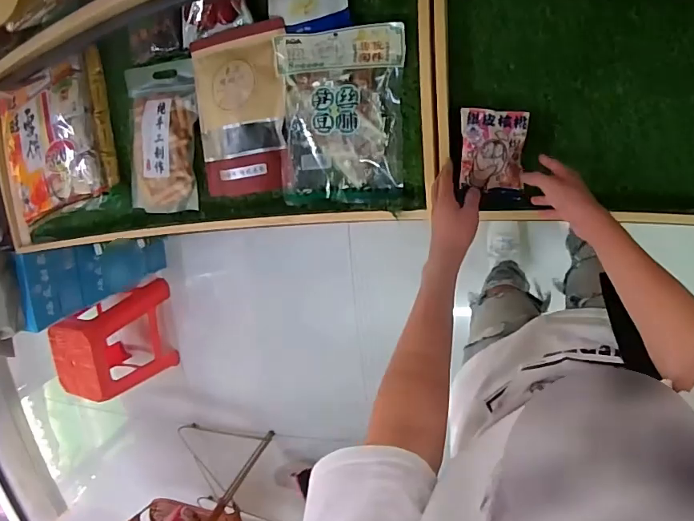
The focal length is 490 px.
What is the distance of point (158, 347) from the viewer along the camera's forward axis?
186.0 centimetres

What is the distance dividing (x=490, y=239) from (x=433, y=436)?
98.3 cm

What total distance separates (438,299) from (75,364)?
1.525 meters

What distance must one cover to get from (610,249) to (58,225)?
1180 millimetres

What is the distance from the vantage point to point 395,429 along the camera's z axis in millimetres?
432

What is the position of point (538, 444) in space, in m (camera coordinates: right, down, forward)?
(0.141, 0.140, 0.332)

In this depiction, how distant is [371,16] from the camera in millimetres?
746

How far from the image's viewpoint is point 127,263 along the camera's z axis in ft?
5.082

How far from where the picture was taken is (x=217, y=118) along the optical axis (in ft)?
2.765

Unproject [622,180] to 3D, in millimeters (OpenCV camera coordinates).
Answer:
(430, -139, 689)

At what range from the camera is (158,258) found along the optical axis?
5.560 ft

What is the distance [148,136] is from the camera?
0.884m

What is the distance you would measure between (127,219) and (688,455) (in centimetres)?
109.5

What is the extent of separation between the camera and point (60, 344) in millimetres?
1630

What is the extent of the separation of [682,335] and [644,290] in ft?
0.236

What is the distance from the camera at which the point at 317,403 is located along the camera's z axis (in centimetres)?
188.1

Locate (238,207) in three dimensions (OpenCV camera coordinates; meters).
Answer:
(-0.205, -0.099, 0.894)
